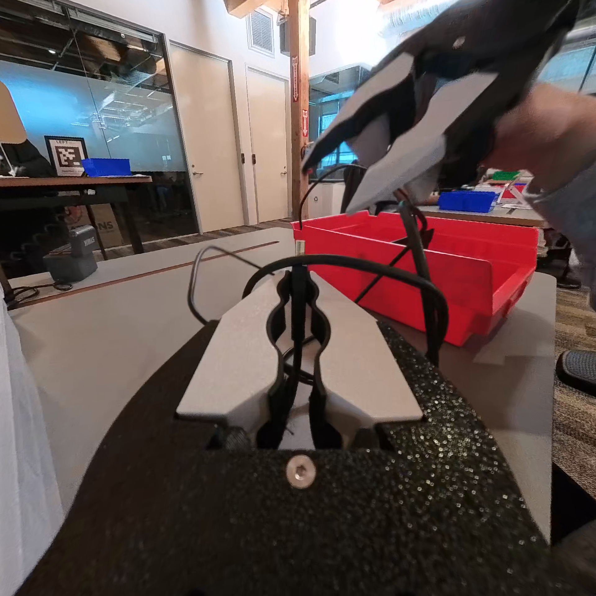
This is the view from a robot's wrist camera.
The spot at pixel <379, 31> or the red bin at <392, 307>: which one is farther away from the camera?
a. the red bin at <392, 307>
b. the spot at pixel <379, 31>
b.
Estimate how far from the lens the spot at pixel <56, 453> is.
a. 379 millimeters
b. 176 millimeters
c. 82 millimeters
b.
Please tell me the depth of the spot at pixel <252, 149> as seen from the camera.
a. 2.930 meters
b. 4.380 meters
b.
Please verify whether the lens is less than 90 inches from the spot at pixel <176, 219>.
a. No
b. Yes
a.
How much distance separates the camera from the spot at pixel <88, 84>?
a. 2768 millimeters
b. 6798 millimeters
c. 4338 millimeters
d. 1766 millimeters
a.
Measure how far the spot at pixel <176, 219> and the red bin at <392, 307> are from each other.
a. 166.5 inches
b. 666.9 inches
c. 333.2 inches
a.
